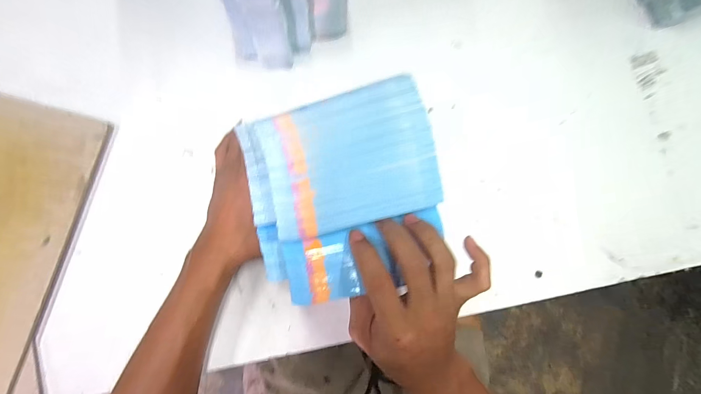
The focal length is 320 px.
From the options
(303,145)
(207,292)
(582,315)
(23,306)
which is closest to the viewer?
(303,145)

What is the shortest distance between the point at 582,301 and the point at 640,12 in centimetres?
90.6

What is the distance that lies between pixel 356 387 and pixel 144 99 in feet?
1.38

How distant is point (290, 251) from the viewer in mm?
245

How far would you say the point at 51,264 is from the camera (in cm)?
31.8

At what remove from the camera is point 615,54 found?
1.323 ft

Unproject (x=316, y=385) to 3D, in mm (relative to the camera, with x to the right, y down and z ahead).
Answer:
(-41, 225, 378)

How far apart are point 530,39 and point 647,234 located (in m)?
0.27

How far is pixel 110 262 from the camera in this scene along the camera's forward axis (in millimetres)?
347

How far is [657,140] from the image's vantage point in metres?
0.39

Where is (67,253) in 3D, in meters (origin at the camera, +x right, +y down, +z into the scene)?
(-0.290, 0.059, 0.325)

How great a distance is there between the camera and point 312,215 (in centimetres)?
23.5

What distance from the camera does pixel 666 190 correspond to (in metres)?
0.38

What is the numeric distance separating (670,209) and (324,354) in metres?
0.45

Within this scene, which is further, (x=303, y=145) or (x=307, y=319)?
(x=307, y=319)

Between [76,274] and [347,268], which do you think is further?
[76,274]

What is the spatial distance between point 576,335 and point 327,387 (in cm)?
99.0

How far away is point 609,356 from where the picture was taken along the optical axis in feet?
3.26

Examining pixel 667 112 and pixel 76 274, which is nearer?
pixel 76 274

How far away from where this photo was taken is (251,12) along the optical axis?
28.2cm

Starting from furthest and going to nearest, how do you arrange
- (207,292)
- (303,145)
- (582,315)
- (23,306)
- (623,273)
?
(582,315) > (623,273) > (23,306) > (207,292) > (303,145)

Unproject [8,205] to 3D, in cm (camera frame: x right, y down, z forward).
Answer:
(-34.4, 0.9, 31.9)

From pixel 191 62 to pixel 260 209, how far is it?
243 millimetres
